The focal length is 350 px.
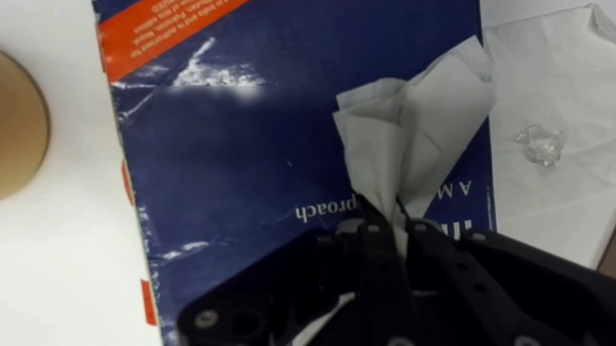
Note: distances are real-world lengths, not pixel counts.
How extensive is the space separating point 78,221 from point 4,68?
8.8 cm

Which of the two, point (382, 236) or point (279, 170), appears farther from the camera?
point (279, 170)

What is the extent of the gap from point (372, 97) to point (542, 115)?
0.138 metres

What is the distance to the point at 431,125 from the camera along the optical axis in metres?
0.163

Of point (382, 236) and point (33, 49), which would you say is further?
point (33, 49)

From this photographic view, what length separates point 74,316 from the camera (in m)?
0.215

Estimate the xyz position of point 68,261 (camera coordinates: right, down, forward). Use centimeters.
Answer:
(-14.5, 5.2, 21.1)

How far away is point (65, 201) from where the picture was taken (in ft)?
0.676

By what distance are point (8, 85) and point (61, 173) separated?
2.10 inches

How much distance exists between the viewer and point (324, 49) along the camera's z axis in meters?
0.171

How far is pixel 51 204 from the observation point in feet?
0.675

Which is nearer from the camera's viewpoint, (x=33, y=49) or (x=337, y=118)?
(x=337, y=118)

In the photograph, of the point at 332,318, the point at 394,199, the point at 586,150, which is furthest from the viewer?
the point at 586,150

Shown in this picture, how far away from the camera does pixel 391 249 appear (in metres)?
0.110

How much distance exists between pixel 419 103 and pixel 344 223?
0.214 feet

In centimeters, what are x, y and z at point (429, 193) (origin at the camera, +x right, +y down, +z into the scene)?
(5.5, 0.9, 16.4)

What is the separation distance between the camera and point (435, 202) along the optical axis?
0.185m

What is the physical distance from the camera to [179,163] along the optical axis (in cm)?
17.0

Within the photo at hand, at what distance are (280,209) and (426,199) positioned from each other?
7.1 centimetres

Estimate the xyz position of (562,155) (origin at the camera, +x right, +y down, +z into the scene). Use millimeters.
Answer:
(167, -12, 234)

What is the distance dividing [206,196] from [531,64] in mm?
214

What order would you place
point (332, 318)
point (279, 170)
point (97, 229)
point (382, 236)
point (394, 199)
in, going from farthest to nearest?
1. point (97, 229)
2. point (279, 170)
3. point (394, 199)
4. point (382, 236)
5. point (332, 318)

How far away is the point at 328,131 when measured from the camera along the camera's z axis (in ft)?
0.576
